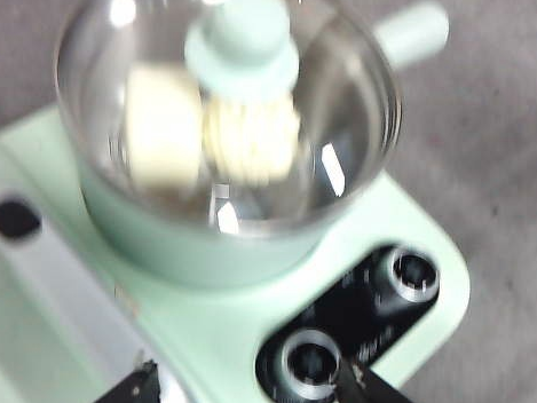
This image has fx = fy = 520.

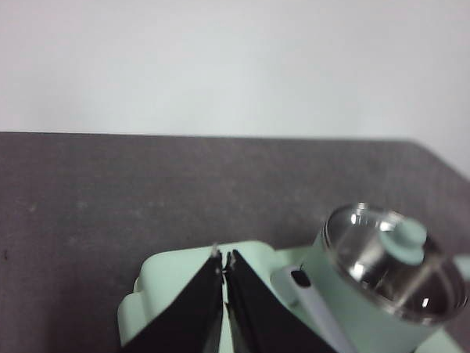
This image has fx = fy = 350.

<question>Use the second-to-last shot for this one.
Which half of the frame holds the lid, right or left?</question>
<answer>left</answer>
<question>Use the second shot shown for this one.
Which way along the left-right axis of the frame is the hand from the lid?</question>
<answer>left</answer>
